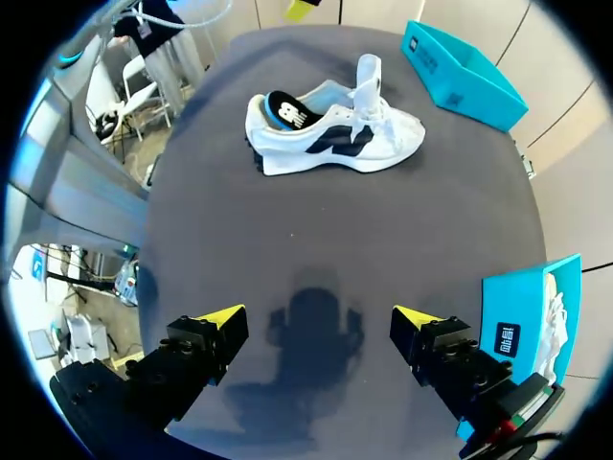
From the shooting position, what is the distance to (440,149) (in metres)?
0.326

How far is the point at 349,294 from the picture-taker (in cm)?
26.8

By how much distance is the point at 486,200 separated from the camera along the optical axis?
30.4 cm

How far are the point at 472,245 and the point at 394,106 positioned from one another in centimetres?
32.4

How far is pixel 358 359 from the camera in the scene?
0.810ft

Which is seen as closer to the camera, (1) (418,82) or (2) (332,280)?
(2) (332,280)

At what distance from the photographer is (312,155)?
28.4cm

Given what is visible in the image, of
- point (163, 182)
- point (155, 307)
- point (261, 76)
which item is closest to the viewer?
point (155, 307)

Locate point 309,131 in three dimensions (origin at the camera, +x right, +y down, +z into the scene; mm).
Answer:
(-12, -130, 228)

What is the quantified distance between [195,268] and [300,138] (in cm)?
24.8

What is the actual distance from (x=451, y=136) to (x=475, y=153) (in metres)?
0.072

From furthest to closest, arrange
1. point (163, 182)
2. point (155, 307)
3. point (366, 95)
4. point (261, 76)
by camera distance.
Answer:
point (261, 76), point (163, 182), point (155, 307), point (366, 95)

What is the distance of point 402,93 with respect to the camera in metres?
0.364

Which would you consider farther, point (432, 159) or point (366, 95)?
point (432, 159)

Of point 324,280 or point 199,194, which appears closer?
point 324,280

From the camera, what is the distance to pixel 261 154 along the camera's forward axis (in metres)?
0.274

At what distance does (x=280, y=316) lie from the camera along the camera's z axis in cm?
26.1

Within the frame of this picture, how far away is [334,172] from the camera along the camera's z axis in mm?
309

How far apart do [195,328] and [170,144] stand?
46.5cm

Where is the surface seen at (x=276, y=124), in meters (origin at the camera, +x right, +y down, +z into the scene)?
(-0.054, -0.140, 0.220)

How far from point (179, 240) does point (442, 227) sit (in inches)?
17.39

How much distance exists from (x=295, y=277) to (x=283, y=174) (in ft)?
0.527

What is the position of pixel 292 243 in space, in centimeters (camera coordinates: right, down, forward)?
(-3.8, 1.1, 28.4)
